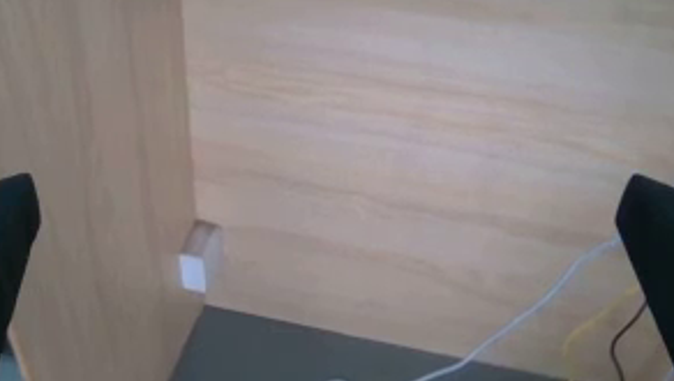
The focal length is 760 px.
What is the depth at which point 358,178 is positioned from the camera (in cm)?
112.2

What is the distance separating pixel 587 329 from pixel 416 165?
0.402 metres

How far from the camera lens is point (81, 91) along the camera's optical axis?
2.476ft

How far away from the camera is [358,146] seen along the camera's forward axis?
1.087 m

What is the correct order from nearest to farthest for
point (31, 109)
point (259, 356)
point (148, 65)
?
point (31, 109) < point (148, 65) < point (259, 356)

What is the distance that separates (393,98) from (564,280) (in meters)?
0.399

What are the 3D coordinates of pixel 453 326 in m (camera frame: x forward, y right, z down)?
(1.299, 0.194, 0.231)

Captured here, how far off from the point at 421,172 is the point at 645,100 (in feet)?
0.973

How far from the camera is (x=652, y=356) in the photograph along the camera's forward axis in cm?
120.4

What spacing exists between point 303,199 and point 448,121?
0.258 m

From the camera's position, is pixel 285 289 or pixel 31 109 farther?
pixel 285 289

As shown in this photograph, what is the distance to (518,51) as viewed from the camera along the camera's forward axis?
96.1cm

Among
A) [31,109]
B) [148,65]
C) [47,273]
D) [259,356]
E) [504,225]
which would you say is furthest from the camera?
[259,356]

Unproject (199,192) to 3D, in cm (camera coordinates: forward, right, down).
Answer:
(118.6, -21.3, 0.6)

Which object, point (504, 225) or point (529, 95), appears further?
point (504, 225)

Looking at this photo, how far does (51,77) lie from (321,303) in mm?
733

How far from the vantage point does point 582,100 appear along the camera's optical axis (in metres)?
0.987

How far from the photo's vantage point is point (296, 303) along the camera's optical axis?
1328 millimetres

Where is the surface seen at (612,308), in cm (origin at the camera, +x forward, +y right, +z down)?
(119.0, 41.5, 18.0)

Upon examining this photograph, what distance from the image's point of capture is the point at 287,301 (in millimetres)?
1327

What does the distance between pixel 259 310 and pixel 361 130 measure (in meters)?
0.449

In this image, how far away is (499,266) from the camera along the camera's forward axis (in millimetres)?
1192

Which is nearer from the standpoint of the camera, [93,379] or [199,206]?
[93,379]
